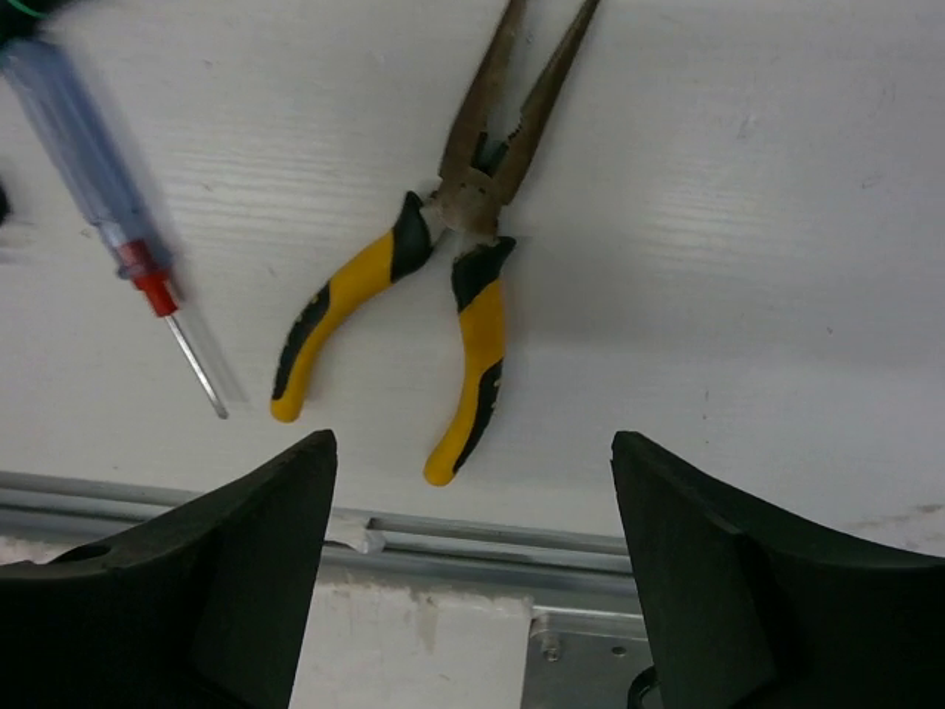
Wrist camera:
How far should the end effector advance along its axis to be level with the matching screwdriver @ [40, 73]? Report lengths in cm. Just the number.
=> 9.0
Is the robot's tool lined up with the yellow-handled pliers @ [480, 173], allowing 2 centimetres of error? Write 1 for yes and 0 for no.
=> 0
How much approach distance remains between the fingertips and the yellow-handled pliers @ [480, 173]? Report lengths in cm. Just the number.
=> 6.4
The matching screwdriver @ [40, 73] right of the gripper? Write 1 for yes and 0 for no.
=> 0
